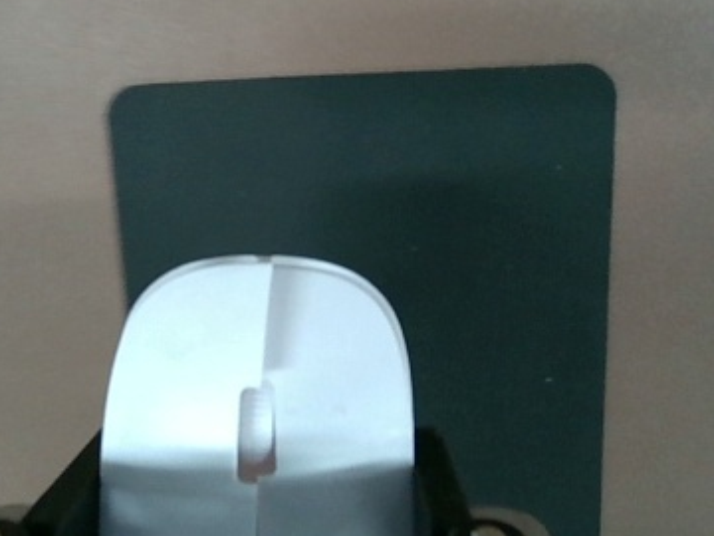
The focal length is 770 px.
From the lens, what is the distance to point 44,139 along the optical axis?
0.804ft

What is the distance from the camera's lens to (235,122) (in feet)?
0.80

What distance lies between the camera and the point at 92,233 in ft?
0.83

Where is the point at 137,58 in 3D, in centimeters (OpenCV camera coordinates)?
(-7.0, -6.7, 23.8)

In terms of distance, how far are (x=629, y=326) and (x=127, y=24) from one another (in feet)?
0.64

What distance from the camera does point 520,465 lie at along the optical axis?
0.28 metres

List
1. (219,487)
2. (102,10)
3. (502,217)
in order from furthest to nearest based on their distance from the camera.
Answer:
(502,217) → (102,10) → (219,487)

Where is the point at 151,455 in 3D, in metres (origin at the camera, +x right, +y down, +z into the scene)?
(-0.036, 0.032, 0.135)

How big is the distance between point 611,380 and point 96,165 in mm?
191

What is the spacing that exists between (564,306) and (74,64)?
18.1 cm

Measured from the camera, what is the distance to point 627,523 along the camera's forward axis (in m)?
0.29

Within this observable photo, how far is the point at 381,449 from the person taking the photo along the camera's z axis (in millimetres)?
141

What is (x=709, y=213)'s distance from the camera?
261mm

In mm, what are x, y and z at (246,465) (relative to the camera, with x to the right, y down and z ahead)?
(-19, 34, 136)

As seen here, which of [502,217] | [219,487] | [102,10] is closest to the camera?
[219,487]

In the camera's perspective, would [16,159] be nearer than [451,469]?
No

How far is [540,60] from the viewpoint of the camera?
244 millimetres

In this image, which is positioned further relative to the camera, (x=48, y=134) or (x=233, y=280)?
(x=48, y=134)

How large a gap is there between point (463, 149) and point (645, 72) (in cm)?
6.3

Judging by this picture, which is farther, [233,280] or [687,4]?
[687,4]

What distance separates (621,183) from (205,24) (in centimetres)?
14.5

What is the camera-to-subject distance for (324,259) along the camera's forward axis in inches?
10.16

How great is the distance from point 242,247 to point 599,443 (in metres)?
0.14
